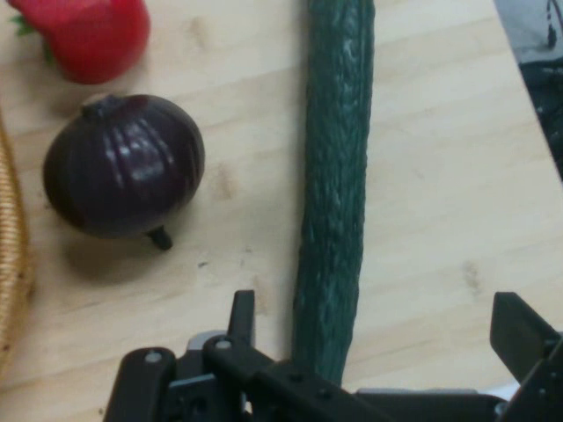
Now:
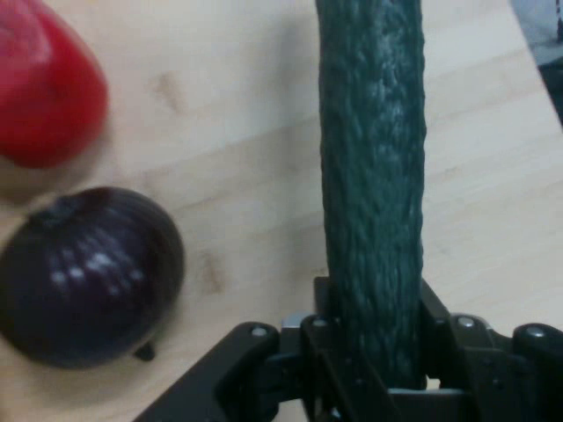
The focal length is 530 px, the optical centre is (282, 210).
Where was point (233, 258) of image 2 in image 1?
[242, 171]
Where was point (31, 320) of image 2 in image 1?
[86, 185]
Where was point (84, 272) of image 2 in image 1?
[131, 151]
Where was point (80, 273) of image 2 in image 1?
[127, 151]
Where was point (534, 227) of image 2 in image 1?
[492, 161]
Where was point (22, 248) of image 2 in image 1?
[81, 130]
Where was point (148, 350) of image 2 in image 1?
[166, 240]
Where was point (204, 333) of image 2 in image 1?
[215, 230]
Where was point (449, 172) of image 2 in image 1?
[425, 113]
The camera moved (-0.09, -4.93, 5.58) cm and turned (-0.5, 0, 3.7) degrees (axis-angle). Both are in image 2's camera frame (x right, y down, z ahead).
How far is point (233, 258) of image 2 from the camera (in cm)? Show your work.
Same point in image 1: (242, 171)
Lens distortion: small
Without the rotation = (242, 171) rotated by (0.5, 0, -3.7) degrees = (239, 169)
Parallax in y = 169 - 258 = -89 px
Pixels from centre = 169 - 210 = -41 px
Depth = (focal length * move down - pixels from centre * move ahead) / parallax = (530 * (-4.93) - (-41) * 5.58) / (-89) = (-2612.9 - (-228.78)) / (-89) = -2384.12 / (-89) = 26.8 cm
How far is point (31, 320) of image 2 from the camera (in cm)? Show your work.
Same point in image 1: (86, 185)
Lens distortion: small
Without the rotation = (86, 185) rotated by (0.5, 0, -3.7) degrees = (85, 193)
Parallax in y = 193 - 320 = -127 px
Pixels from centre = 193 - 210 = -17 px
Depth = (focal length * move down - pixels from centre * move ahead) / parallax = (530 * (-4.93) - (-17) * 5.58) / (-127) = (-2612.9 - (-94.86)) / (-127) = -2518.04 / (-127) = 19.8 cm
